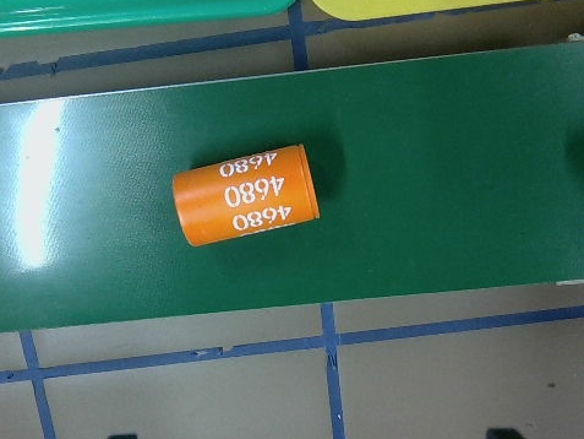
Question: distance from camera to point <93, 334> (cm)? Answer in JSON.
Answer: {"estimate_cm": 45.4}

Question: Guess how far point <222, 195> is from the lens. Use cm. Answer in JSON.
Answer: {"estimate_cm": 32.6}

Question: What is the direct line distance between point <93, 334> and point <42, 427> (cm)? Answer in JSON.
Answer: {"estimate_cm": 9.9}

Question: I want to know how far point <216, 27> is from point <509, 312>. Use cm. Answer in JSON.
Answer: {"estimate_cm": 31.3}

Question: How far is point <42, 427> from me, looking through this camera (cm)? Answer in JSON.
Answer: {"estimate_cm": 46.9}

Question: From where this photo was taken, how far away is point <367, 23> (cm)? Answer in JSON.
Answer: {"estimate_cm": 41.2}

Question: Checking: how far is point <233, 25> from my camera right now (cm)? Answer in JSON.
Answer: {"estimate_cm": 41.0}

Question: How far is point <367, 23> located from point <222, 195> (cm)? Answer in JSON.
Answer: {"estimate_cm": 17.8}

